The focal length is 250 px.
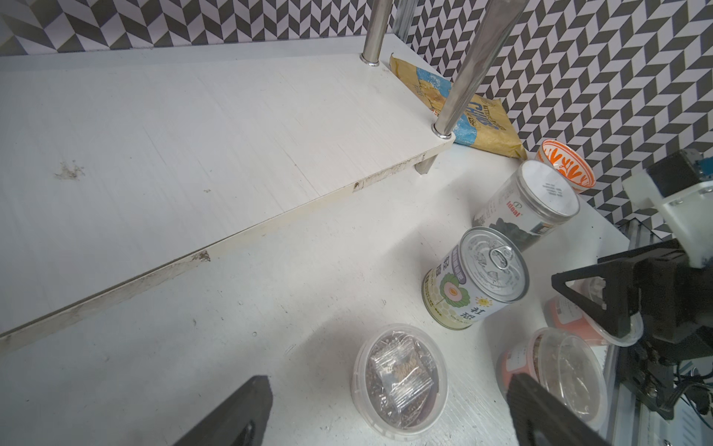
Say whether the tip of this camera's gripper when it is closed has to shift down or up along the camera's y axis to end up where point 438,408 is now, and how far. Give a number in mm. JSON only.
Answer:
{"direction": "down", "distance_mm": 58}

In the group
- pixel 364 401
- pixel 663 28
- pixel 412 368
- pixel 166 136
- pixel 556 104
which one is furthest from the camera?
pixel 556 104

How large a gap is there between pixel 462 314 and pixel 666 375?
11.87 inches

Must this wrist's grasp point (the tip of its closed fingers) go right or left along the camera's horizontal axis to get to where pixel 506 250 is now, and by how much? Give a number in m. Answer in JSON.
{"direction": "right", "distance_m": 0.127}

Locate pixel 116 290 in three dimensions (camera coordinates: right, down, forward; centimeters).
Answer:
(-15.7, 2.9, 15.0)

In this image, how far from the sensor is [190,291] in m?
0.215

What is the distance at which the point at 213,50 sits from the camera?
396 millimetres

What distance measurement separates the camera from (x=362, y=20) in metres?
0.571

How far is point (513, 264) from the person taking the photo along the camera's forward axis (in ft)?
0.787

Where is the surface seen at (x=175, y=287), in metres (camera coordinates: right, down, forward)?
(-0.174, 0.040, 0.213)

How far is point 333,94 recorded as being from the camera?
1.066 ft

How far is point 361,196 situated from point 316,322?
163 mm

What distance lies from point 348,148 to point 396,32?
0.596 meters

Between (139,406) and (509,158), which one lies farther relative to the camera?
(509,158)

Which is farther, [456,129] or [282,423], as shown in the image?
[456,129]

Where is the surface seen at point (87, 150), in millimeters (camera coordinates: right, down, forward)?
(-218, -62, 187)

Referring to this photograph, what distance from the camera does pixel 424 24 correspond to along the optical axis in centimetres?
64.8

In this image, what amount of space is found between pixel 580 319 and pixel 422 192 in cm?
24.3

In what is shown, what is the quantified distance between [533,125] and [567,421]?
0.673 metres

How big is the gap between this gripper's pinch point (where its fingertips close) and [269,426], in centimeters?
14.7

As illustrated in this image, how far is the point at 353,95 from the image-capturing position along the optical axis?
33.8 cm

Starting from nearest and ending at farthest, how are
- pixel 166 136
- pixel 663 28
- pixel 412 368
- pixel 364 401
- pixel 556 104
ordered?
pixel 364 401 → pixel 412 368 → pixel 166 136 → pixel 663 28 → pixel 556 104

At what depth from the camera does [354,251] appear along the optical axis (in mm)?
287

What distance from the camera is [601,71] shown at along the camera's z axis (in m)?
0.474

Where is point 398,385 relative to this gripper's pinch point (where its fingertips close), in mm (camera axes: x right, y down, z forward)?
(14, 45, 78)

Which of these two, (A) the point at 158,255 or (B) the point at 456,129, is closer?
(A) the point at 158,255

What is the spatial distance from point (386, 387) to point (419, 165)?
30.1 cm
